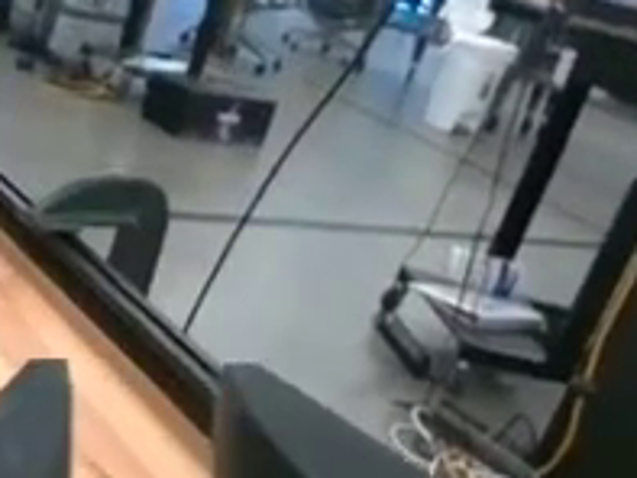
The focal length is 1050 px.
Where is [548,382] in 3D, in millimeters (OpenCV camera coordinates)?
(598, 395, 3054)

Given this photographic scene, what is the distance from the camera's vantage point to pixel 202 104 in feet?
14.696

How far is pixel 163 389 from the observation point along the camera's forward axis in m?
0.472

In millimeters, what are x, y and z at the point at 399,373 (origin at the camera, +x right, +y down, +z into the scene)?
(205, 367, 2973)

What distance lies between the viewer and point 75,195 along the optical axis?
56.3cm

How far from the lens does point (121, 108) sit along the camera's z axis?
4.617 metres

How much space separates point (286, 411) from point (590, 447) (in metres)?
2.498

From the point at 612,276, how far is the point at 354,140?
8.768 ft

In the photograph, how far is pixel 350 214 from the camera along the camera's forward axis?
4.238 m

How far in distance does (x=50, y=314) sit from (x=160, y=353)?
0.063 m

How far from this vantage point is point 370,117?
5.722m

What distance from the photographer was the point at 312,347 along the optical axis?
2.926 metres

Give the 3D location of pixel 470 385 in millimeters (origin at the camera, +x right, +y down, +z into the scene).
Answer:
(389, 399, 2979)

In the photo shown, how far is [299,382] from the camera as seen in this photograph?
8.762ft

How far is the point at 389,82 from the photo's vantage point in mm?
5808
